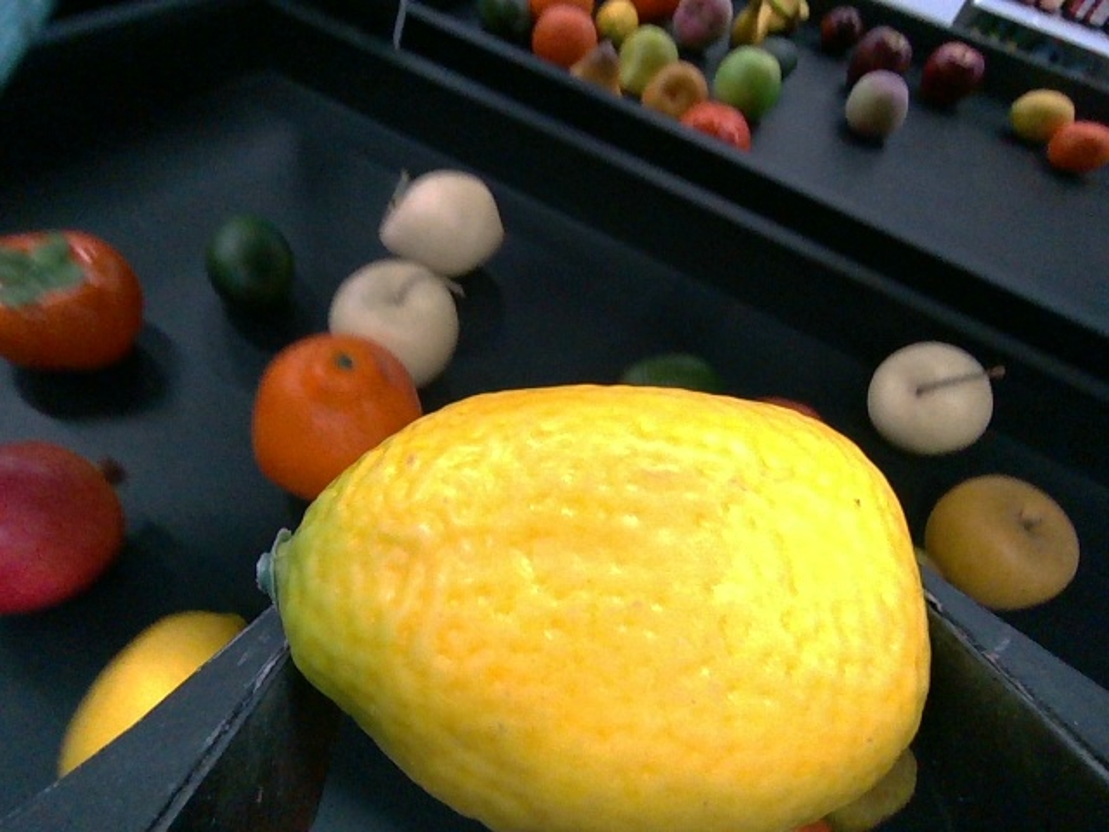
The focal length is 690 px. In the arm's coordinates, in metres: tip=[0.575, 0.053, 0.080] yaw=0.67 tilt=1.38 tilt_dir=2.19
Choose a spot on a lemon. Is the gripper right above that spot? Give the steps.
Lemon: pixel (607, 607)
Going straight down, the gripper lands at: (608, 579)
Gap right in the picture ≈ -0.009 m
Gap up in the picture ≈ -0.023 m
Picture right, in the arm's axes = (cos(yaw), sin(yaw)) = (cos(0.67), sin(0.67)) = (0.784, 0.621)
Picture up, in the arm's axes = (-sin(yaw), cos(yaw)) = (-0.621, 0.784)
Move = gap right × picture right + gap up × picture up = -0.009 × (0.784, 0.621) + (-0.023) × (-0.621, 0.784) = (0.007, -0.024) m
Goal = tip + move = (0.575, 0.053) + (0.007, -0.024) = (0.582, 0.029) m
Distance to move = √(0.007² + (-0.024)²) = 0.025 m
Lined up (within 0.02 m)? 0.025 ≥ 0.02, so no
